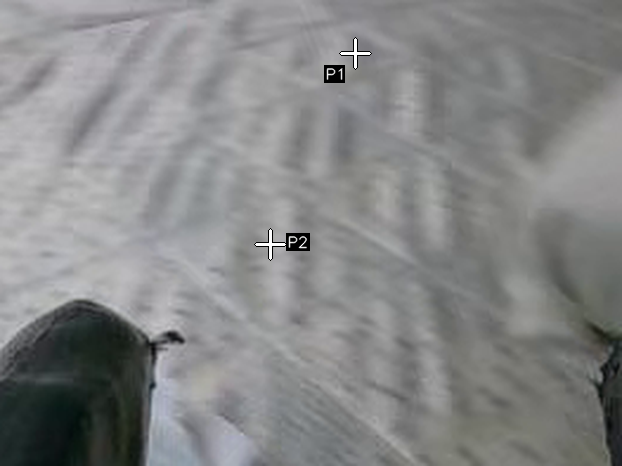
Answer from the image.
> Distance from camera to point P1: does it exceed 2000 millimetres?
no
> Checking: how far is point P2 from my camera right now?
~498 millimetres
